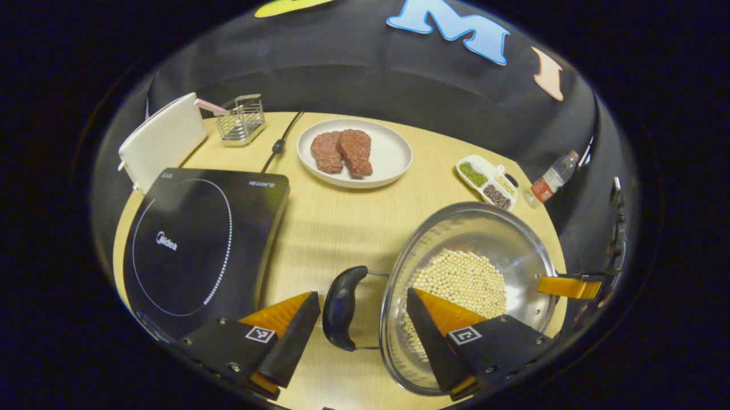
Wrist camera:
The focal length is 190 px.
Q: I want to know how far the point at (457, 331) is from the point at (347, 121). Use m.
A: I get 0.442 m.
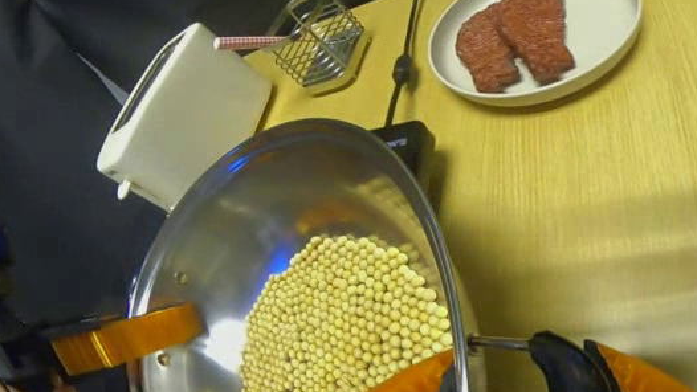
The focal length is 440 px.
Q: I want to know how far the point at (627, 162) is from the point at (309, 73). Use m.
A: I get 0.384 m.
